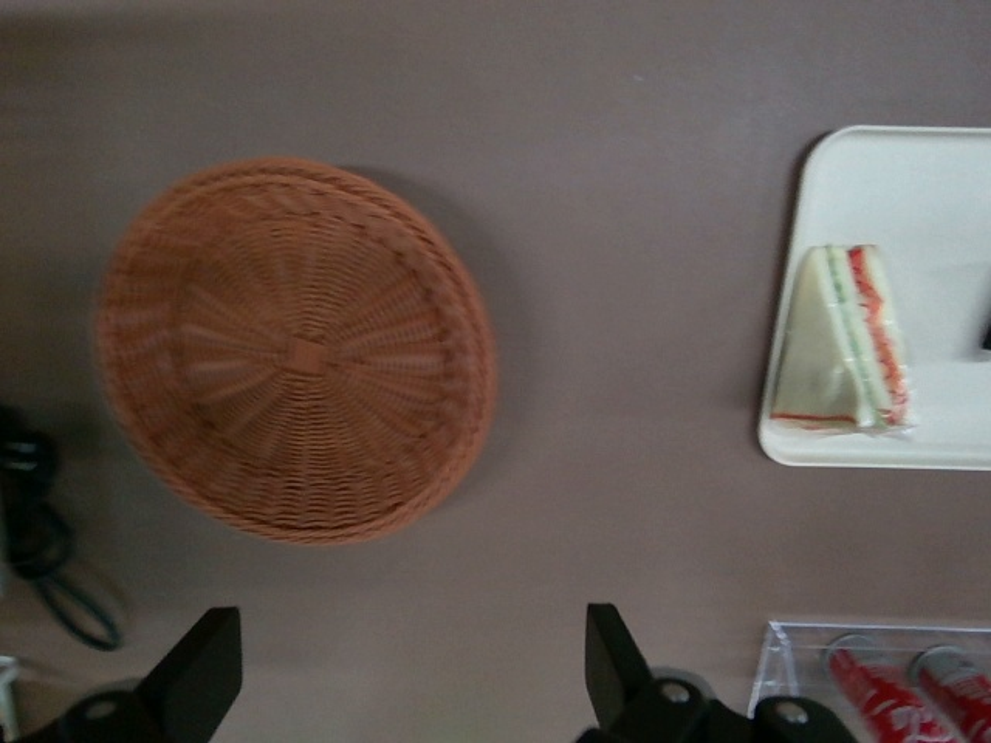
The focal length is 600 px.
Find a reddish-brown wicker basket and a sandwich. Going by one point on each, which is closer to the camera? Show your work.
Reddish-brown wicker basket: pixel (296, 349), depth: about 46.9 cm
Sandwich: pixel (850, 339), depth: about 39.9 cm
Depths: 39.9 < 46.9
Answer: sandwich
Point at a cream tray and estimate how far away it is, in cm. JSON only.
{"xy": [929, 184], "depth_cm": 43.6}
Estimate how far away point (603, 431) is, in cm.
50.4
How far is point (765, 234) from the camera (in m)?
0.451
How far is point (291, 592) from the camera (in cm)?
56.2
